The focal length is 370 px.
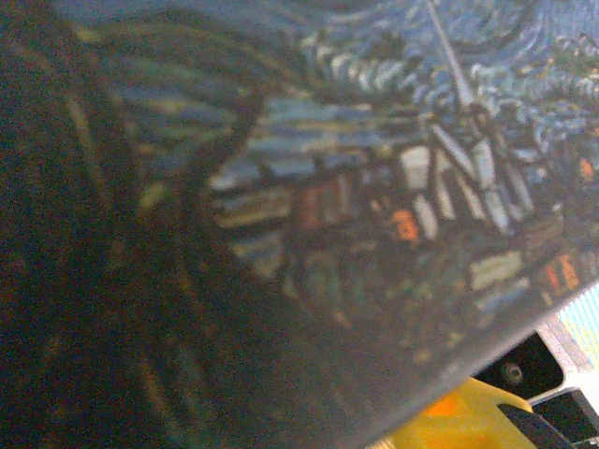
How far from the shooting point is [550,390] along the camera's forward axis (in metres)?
0.146

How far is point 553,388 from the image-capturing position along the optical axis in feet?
0.478

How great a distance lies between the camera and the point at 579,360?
5.85 inches

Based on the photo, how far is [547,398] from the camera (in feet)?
0.485

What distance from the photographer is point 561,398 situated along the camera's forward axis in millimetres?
145

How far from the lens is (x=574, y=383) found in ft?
0.468
